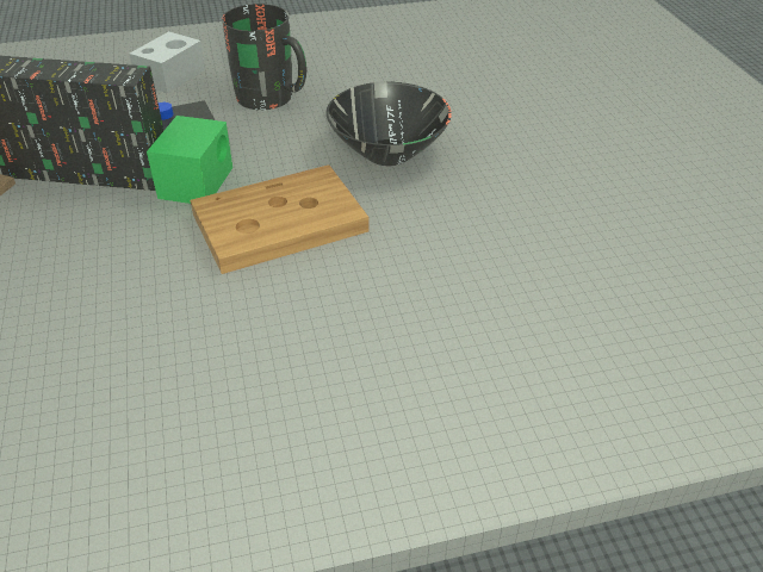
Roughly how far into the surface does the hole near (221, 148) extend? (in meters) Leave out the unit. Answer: 0.007
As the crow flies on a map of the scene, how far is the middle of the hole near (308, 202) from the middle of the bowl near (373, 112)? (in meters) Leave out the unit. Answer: 0.143
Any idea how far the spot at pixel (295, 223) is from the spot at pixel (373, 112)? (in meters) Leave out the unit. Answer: 0.209
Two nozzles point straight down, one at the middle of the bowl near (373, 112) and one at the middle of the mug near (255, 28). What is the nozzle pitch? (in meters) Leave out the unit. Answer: 0.200
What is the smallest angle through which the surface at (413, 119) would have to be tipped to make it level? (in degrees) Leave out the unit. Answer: 49
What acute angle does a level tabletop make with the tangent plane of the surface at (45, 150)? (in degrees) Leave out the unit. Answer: 90
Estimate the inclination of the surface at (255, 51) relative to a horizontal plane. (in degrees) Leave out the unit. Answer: 89
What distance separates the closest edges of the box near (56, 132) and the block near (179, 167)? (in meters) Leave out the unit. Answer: 0.004
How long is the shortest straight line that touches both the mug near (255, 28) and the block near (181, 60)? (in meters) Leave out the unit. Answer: 0.071
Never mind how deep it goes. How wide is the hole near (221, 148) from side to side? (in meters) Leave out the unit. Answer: 0.028
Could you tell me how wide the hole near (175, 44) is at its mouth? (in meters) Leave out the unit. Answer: 0.026
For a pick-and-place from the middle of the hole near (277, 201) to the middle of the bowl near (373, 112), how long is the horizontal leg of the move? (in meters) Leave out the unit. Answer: 0.161
